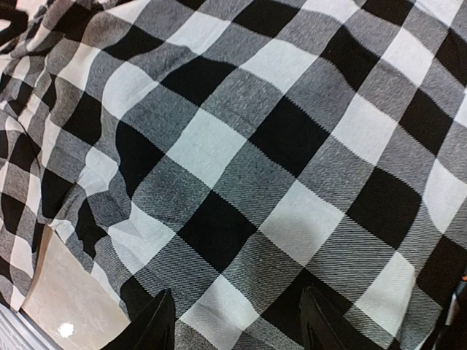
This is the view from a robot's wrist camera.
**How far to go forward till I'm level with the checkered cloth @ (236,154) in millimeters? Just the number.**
85

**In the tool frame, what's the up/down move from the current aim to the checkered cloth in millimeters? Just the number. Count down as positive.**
-32

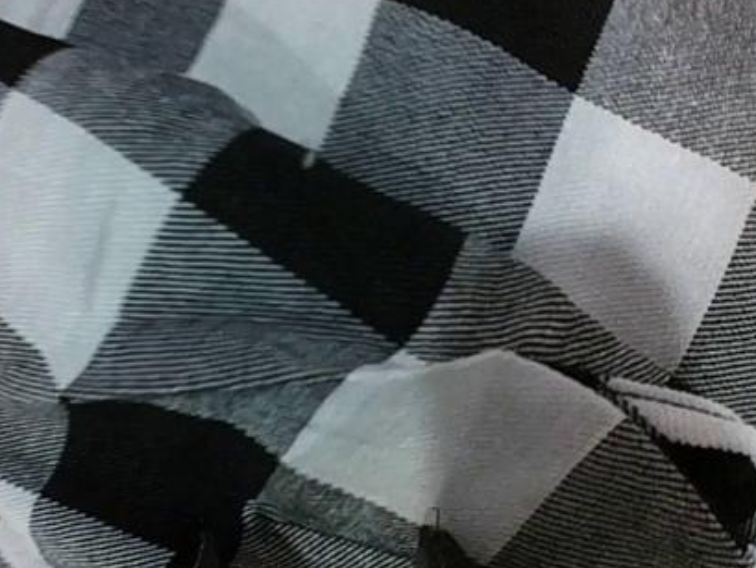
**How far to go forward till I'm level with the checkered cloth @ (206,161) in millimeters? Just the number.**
25

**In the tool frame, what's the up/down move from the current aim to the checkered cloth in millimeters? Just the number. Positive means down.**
-59

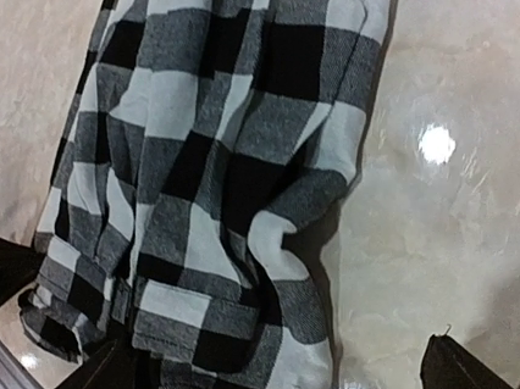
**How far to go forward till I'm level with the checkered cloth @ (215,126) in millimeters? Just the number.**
150

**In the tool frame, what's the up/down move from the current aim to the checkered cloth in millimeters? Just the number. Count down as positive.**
-5

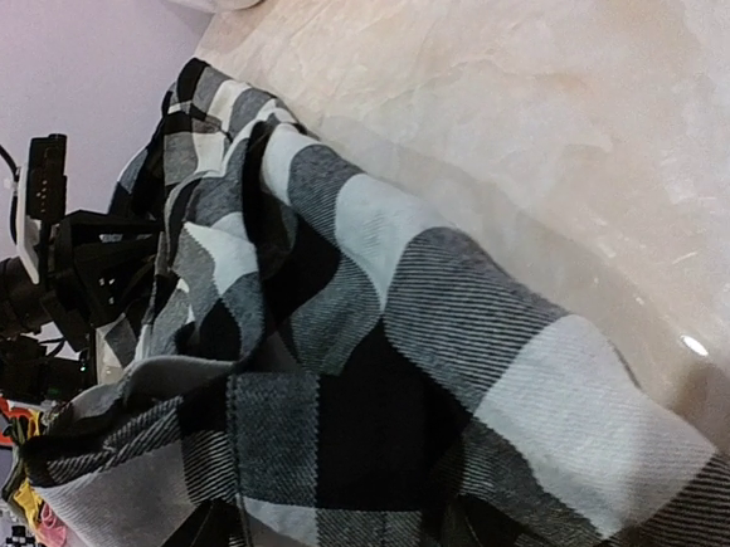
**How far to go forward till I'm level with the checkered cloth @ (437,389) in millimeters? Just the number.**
12

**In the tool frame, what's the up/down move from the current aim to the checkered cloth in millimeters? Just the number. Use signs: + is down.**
-31

